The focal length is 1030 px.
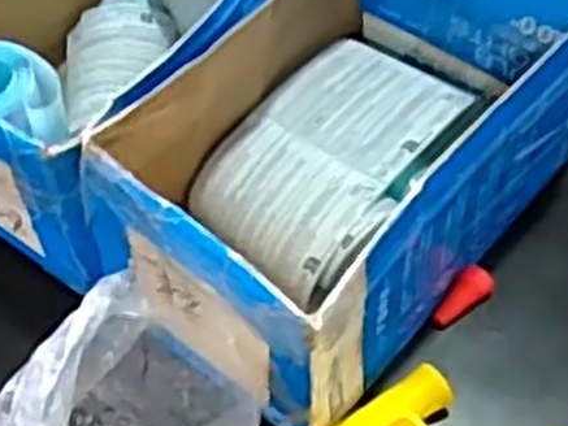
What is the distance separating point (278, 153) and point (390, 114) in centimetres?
7.8

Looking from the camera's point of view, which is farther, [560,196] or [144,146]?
[560,196]

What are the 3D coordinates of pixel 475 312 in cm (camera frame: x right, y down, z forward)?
(11.4, 6.0, 64.3)

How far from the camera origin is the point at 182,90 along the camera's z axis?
1.839 feet

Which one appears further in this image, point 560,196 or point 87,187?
point 560,196

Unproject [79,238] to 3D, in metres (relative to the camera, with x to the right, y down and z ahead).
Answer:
(-0.118, 0.015, 0.587)

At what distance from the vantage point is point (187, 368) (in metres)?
0.567

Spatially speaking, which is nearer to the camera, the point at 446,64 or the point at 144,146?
the point at 144,146

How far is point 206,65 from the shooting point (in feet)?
1.864

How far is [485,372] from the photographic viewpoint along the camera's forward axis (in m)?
0.626

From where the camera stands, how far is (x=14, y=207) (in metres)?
0.617

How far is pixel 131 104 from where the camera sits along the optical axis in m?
0.538

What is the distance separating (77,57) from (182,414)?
10.66 inches

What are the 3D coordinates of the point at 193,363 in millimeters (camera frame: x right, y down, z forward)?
(-51, 83, 567)

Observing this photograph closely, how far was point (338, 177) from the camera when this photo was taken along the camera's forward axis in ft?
2.052

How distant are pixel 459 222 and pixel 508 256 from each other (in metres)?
0.088

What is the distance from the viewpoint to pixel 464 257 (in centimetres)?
63.0

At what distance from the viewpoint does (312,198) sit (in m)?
0.620

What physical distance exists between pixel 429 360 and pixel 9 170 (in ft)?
0.892

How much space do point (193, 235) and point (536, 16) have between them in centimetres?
24.4

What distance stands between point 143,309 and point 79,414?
0.093 metres
